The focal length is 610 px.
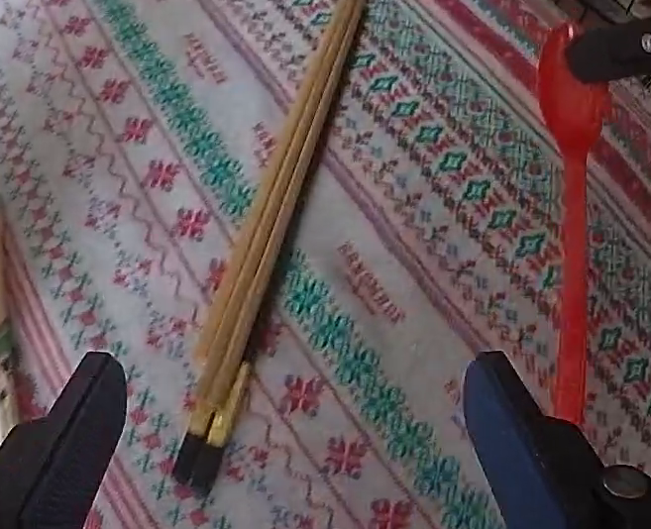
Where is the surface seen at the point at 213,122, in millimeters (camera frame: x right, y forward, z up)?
(-53, 279, 67)

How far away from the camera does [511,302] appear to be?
0.249 m

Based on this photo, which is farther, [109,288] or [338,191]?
[338,191]

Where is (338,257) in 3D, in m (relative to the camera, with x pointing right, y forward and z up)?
(0.005, 0.255, 0.003)

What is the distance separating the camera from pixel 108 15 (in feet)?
0.997

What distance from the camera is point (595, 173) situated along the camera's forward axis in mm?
276

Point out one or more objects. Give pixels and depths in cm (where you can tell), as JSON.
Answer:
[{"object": "long red plastic spoon", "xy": [572, 221]}, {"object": "bench", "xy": [158, 92], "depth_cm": 28.3}]

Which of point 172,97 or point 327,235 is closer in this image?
point 327,235

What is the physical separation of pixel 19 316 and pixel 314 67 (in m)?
0.180

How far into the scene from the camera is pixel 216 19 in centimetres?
30.8

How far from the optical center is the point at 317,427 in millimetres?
225

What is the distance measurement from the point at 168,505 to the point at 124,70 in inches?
8.27

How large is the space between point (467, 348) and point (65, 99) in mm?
224

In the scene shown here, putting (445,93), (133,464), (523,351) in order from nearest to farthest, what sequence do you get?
(133,464) → (523,351) → (445,93)

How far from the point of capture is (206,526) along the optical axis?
207 mm

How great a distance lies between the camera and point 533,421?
91 mm

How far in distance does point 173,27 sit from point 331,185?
129 millimetres

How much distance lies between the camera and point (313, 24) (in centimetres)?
30.9
